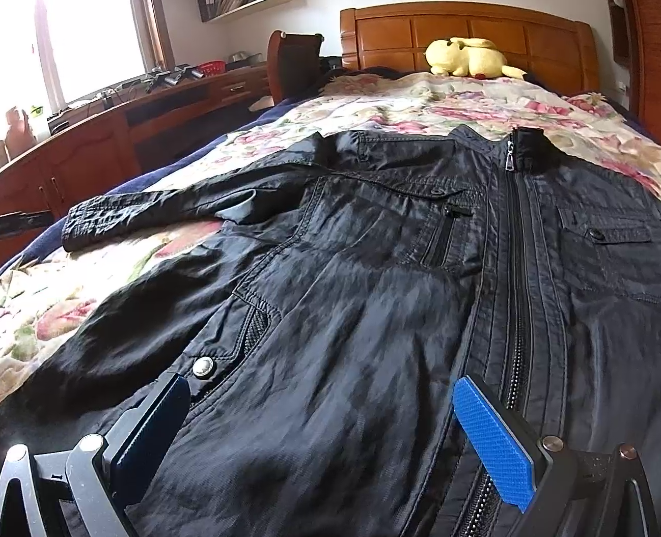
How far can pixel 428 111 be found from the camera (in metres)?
0.723

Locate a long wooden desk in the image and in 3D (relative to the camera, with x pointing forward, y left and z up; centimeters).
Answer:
[131,113], at (101.0, 81.7, 65.7)

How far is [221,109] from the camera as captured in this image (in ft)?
4.607

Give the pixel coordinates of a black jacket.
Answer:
(375, 271)

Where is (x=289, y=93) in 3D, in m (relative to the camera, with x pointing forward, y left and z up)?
(1.167, 0.164, 0.726)

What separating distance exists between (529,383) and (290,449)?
0.114 metres

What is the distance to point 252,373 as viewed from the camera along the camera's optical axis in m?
0.153

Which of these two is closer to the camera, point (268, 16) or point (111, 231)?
point (111, 231)

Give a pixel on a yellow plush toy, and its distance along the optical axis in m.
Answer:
(469, 60), 1.016 m

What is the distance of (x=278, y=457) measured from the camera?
0.370 feet

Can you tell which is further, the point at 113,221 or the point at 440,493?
the point at 113,221

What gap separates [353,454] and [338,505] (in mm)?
23

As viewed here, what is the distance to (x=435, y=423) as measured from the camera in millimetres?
122

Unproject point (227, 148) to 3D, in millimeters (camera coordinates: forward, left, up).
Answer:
(675, 236, 280)

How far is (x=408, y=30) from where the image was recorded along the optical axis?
3.981ft

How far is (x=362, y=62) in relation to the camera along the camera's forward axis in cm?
140.9

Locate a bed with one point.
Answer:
(426, 98)

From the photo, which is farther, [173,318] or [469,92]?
[469,92]

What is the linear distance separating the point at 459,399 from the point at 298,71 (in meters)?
1.417

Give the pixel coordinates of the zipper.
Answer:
(515, 266)

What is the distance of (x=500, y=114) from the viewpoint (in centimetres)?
67.8

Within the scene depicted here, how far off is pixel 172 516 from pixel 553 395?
179mm
